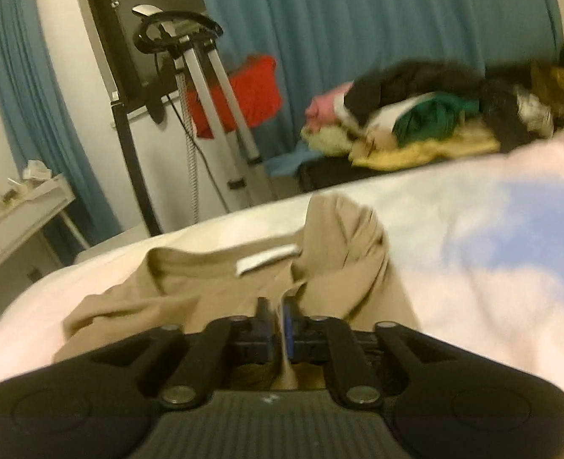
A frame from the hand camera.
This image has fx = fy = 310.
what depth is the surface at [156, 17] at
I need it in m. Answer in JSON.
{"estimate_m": 0.631}
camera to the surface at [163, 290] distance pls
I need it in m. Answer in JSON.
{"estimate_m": 0.223}
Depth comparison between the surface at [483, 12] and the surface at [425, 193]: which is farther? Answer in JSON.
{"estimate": "surface at [483, 12]"}
